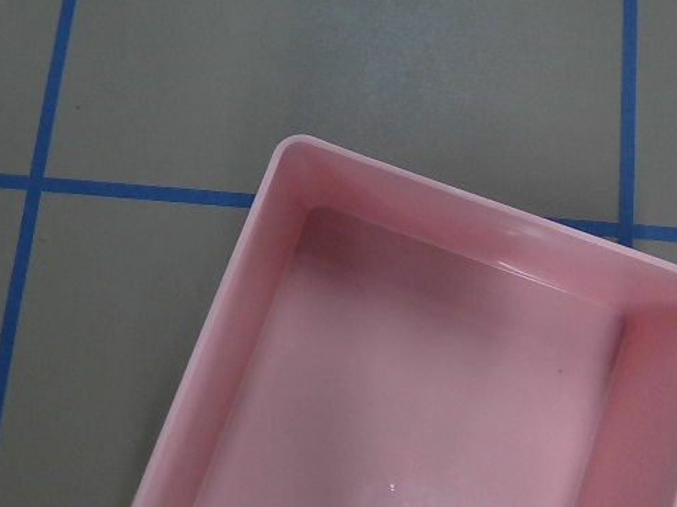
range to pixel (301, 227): 42.4 cm
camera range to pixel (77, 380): 41.9 cm
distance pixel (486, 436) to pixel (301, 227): 18.1 cm
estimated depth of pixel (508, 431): 40.0 cm
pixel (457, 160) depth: 43.2 cm
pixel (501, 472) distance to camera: 39.6 cm
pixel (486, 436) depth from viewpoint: 40.0 cm
